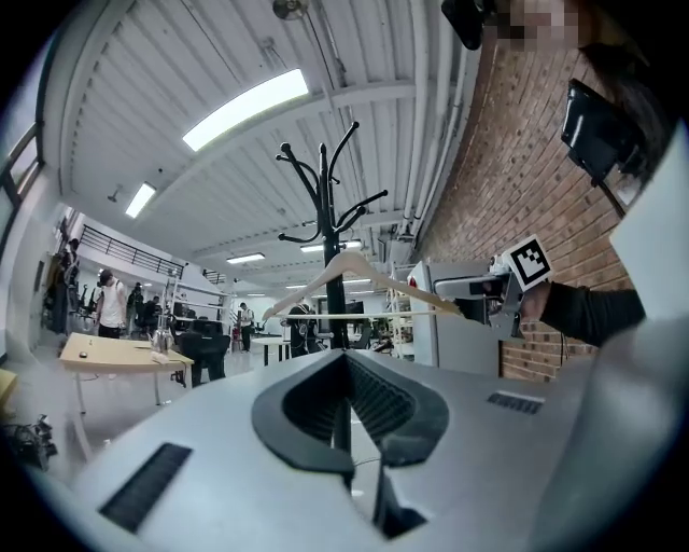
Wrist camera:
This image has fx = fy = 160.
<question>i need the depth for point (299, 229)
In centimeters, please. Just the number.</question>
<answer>299.9</answer>
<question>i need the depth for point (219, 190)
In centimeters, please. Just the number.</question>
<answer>185.9</answer>
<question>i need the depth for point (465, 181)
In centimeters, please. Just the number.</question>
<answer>116.0</answer>
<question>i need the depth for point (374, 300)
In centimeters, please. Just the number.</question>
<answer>410.3</answer>
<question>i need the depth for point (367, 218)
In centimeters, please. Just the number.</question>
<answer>269.6</answer>
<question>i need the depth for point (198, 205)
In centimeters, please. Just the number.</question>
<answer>203.0</answer>
